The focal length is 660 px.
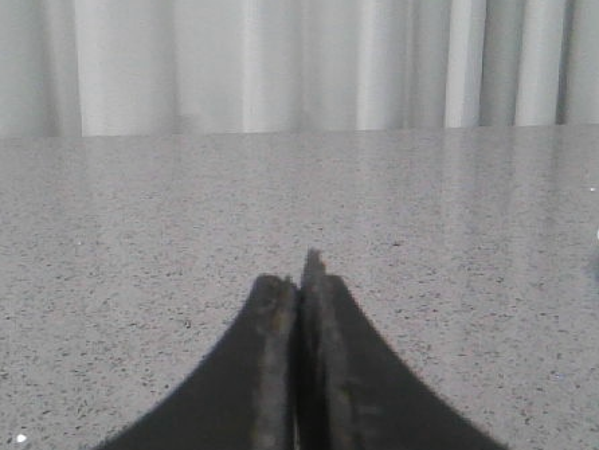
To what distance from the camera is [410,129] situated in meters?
0.757

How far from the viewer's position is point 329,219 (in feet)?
1.586

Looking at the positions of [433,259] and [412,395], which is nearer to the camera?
[412,395]

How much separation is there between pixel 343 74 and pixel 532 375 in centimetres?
51.3

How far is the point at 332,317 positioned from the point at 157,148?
2.042 feet

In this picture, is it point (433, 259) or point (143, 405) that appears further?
point (433, 259)

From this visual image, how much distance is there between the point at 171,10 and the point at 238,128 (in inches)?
5.92

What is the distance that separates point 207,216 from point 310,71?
0.320m

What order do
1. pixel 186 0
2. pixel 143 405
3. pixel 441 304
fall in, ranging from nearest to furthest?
pixel 143 405 → pixel 441 304 → pixel 186 0

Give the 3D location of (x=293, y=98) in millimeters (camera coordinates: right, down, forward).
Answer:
(-7, -146, 754)

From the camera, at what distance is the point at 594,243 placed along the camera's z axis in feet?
1.420

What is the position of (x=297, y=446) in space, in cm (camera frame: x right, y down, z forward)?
(0.0, 3.0, 9.2)

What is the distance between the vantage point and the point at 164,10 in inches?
27.98

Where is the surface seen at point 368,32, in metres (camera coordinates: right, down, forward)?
(0.077, -0.214, 0.720)

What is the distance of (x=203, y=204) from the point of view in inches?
20.48

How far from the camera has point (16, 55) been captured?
720 millimetres

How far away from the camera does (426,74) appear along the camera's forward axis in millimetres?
761

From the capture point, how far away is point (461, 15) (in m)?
0.722

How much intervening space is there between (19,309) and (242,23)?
17.46 inches

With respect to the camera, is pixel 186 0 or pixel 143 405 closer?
pixel 143 405

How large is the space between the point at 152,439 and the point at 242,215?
429 millimetres

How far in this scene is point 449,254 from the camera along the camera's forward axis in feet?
1.382

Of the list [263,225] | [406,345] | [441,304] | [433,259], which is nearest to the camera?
[406,345]
